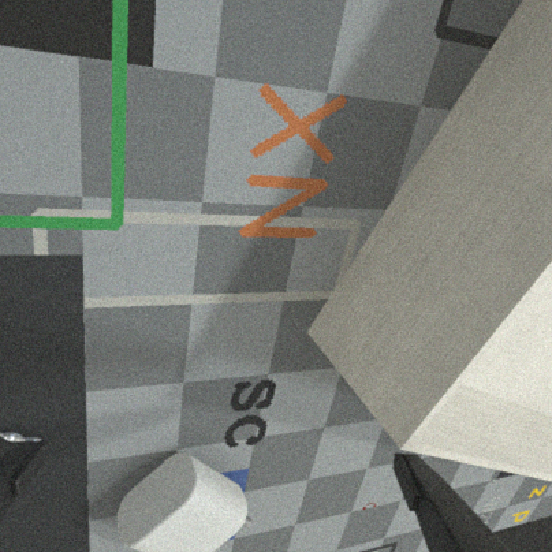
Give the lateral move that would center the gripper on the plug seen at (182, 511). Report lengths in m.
0.017 m left

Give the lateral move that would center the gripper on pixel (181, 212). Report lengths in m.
0.012 m left

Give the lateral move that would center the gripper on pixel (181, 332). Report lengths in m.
0.016 m left

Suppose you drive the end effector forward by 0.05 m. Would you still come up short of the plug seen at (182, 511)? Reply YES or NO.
NO

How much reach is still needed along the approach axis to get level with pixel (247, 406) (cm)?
5.3 cm

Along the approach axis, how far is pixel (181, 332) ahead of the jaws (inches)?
1.3 in

